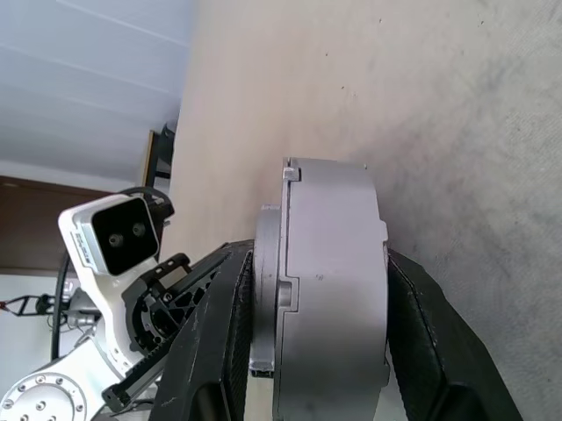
how much deeper in the frame is pixel (111, 208) than pixel (241, 261)
[m] A rough figure will do. Answer in JSON.
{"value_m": 0.11}
Am I right that pixel (147, 313) is closer to the camera than pixel (370, 283), or not? Answer in JSON.
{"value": false}
How far does the camera sit from pixel (363, 331), in m? A rough figure will do. Answer in JSON.
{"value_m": 0.07}
Does pixel (106, 397) appear deeper in the image than pixel (335, 291)? Answer in JSON.
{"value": true}
how far between pixel (363, 331) and pixel (241, 261)
[m] A rough figure will do. Answer in JSON.
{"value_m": 0.03}
